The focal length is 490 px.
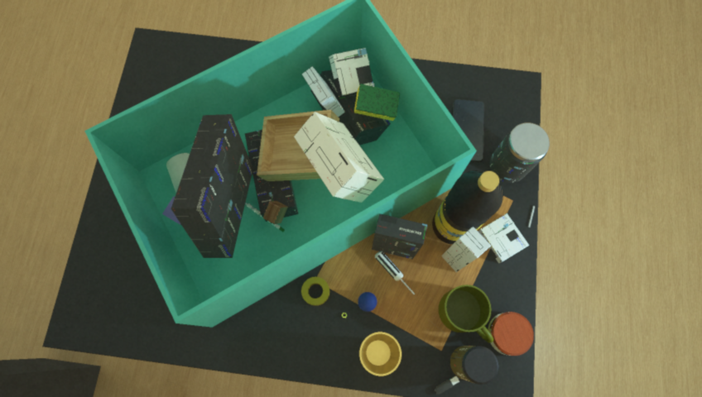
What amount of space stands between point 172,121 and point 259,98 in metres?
0.20

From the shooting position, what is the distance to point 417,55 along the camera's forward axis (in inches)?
81.06

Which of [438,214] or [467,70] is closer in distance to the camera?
[438,214]

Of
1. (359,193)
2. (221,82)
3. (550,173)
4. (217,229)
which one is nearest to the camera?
(217,229)

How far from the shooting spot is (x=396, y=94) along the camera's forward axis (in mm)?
1027

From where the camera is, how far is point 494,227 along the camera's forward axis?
41.64 inches

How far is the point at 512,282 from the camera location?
1.05m

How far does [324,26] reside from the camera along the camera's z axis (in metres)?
1.02

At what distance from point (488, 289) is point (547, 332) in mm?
851

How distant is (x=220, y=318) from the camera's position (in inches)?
39.21

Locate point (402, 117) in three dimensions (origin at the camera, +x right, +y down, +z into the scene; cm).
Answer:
(12.0, -19.0, 115.1)

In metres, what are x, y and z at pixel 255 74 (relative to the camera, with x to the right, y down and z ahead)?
(-0.200, -0.259, 1.035)

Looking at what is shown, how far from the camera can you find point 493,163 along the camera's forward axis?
1090mm

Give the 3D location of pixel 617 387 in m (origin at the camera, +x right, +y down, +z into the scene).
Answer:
(0.913, 0.647, 1.693)

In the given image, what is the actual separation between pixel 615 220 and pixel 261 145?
1.46m

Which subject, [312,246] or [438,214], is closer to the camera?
[312,246]

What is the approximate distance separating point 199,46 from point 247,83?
0.26 m

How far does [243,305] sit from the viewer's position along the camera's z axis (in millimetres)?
1005

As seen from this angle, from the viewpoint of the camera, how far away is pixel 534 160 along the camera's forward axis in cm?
98.1

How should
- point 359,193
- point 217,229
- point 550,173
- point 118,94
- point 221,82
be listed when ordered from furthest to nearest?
point 550,173 > point 118,94 > point 221,82 > point 359,193 > point 217,229

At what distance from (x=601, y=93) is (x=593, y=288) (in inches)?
31.16

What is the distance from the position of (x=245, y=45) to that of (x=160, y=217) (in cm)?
46.5

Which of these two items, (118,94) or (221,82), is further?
(118,94)
